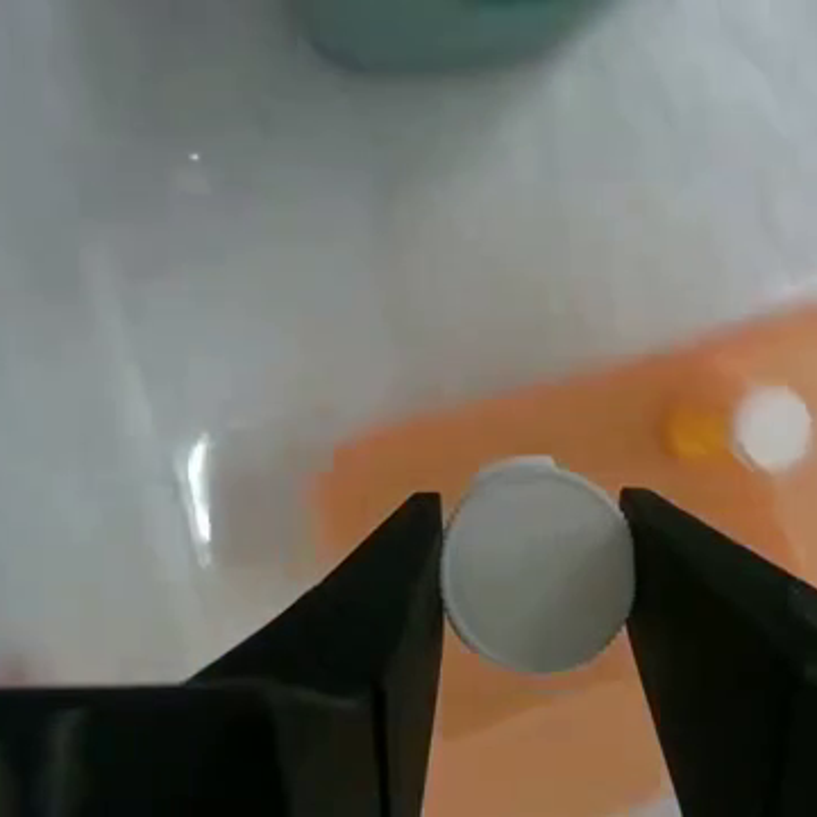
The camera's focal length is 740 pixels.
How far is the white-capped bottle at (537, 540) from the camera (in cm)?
9.6
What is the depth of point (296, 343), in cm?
27.0
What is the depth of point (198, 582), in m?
0.259
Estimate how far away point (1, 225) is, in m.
0.254
